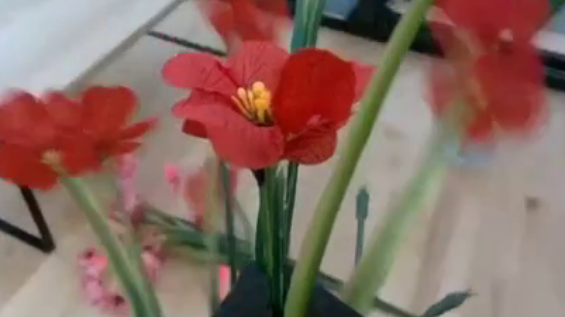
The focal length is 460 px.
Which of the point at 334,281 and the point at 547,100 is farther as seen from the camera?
the point at 547,100

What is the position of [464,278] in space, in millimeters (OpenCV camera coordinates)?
(177, 119, 465)

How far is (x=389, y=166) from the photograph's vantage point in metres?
0.568

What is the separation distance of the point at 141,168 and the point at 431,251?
1.078 ft

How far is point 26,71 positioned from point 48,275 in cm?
19.0

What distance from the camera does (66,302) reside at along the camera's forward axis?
38.7 cm

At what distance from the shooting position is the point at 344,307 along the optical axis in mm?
80

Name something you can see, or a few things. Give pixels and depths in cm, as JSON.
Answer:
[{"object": "shelf", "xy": [37, 26], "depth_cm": 44.0}]

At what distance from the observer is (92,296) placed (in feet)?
1.292

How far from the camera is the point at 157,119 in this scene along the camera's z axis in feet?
1.909

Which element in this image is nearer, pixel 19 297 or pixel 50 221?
pixel 19 297

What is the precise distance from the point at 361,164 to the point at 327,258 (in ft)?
0.489

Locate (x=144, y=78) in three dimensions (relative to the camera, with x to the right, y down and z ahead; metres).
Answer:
(-0.197, -0.114, 0.642)

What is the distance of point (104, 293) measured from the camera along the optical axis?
0.398 metres

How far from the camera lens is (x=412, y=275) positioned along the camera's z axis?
46.0cm

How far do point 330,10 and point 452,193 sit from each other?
386 mm

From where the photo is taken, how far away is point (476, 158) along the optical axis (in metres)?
0.597

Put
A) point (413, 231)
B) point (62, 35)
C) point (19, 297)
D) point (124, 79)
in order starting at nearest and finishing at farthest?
point (19, 297), point (62, 35), point (413, 231), point (124, 79)
